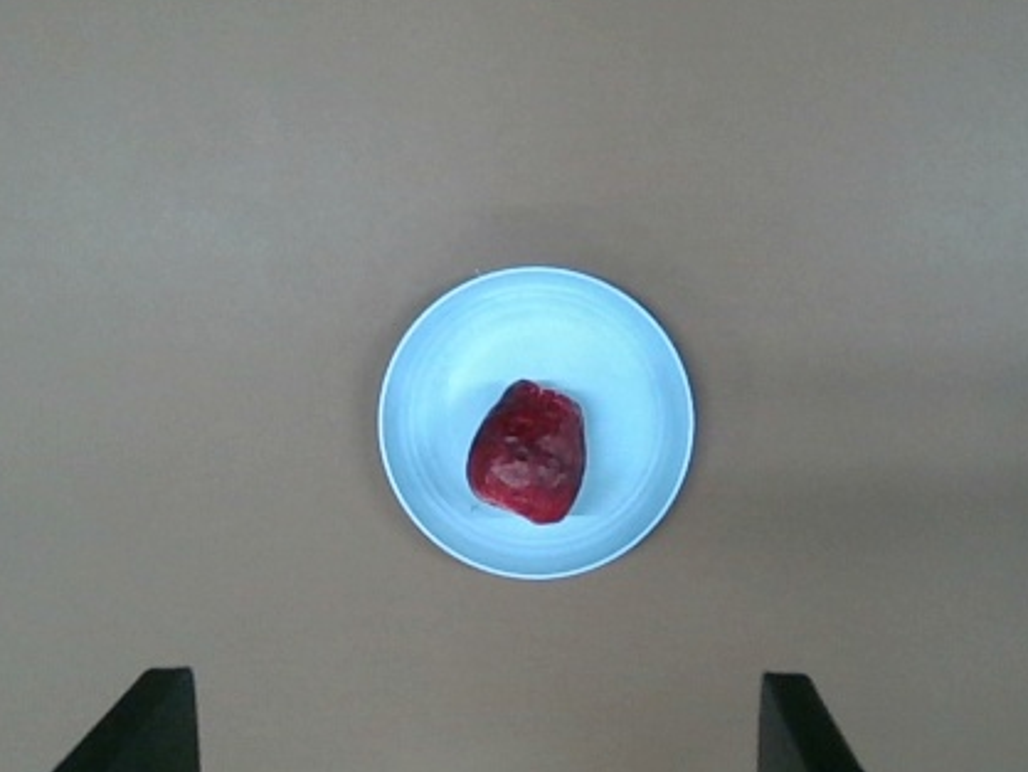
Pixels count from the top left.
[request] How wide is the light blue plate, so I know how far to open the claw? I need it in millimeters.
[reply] I'd estimate 199 mm.
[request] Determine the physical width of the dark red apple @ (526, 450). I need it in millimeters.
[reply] Best guess: 66 mm.
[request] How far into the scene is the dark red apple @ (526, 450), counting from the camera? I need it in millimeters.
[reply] It's roughly 544 mm from the lens.
